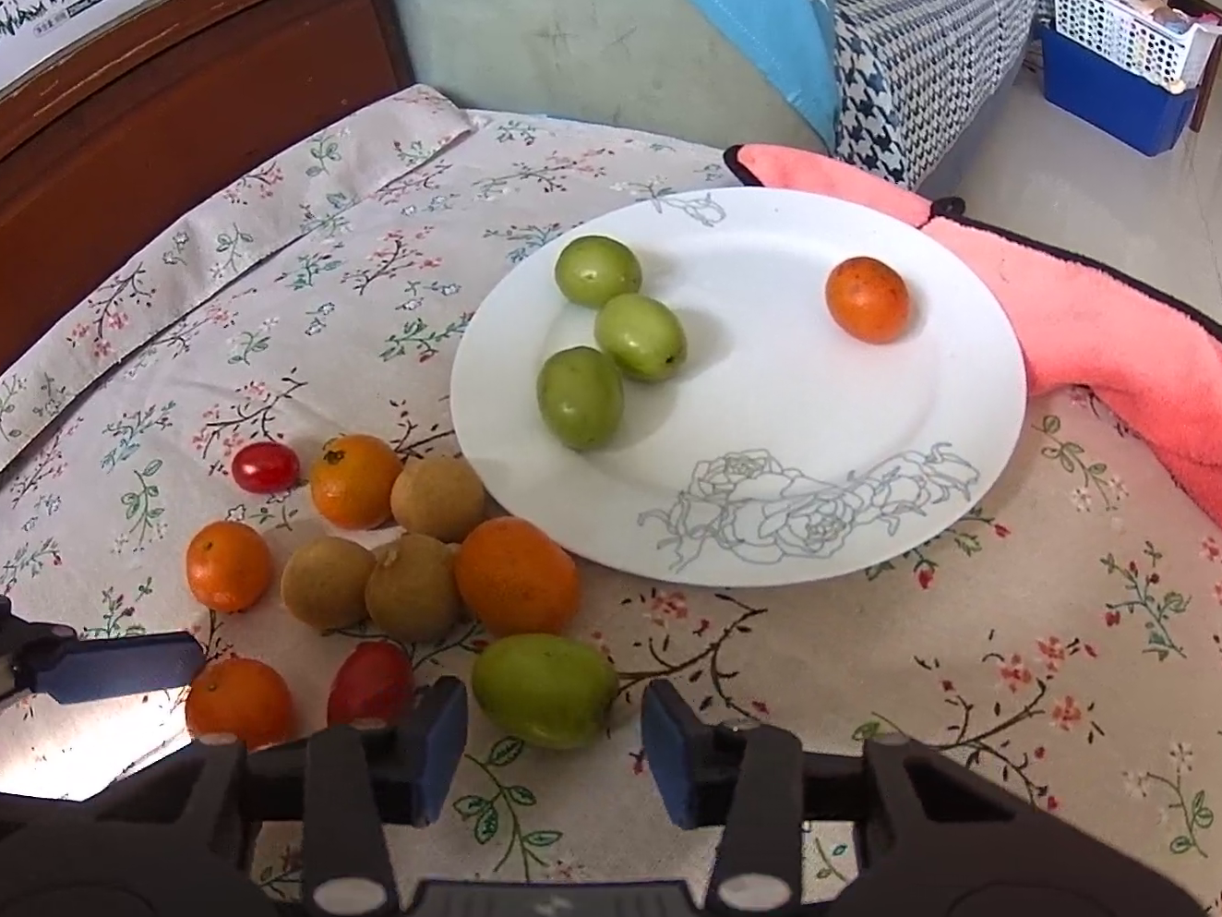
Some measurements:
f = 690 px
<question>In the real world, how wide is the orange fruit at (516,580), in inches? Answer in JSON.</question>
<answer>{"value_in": 1.4}</answer>
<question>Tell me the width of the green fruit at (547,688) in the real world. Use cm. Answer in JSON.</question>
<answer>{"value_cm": 3.4}</answer>
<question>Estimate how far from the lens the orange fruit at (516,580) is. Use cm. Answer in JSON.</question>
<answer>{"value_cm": 17.3}</answer>
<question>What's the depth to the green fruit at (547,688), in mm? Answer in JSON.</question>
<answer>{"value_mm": 158}</answer>
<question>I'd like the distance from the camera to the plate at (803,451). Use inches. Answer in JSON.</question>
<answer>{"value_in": 8.0}</answer>
